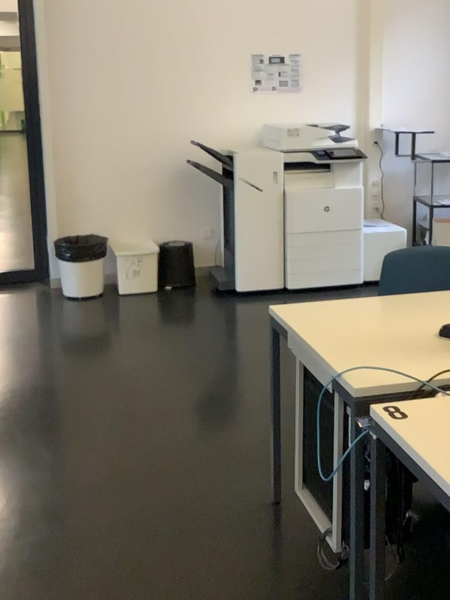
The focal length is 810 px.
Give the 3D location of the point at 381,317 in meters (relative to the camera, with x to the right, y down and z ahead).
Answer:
(0.51, 0.06, 2.67)

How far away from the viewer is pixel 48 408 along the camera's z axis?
12.7 ft

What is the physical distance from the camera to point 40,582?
2.60 meters

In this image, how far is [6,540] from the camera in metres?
2.82

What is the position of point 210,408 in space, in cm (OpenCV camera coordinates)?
(-6, 50, 383)

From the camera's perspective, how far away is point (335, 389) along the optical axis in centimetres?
225

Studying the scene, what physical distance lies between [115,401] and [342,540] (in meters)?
1.77

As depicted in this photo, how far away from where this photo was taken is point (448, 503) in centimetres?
160

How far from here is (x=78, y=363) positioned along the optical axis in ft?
14.5

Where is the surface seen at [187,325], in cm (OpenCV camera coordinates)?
(-23, 15, 503)

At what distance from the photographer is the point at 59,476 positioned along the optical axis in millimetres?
3235

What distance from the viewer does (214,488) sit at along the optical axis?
311cm

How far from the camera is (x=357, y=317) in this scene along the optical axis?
2.68 metres
